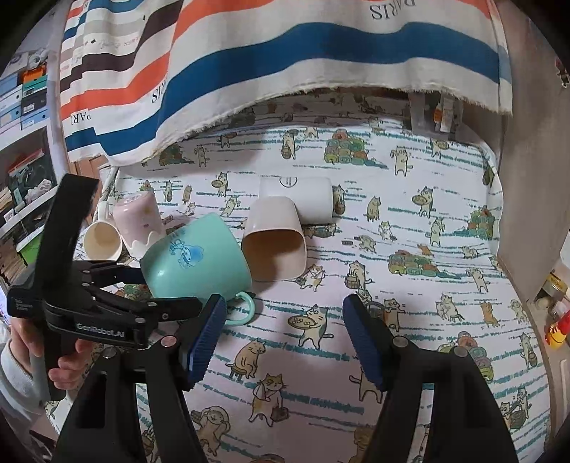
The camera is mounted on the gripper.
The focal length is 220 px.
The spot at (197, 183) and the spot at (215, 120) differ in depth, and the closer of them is the spot at (215, 120).
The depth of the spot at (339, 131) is 33.5 centimeters.
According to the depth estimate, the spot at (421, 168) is 30.7 centimeters from the camera.
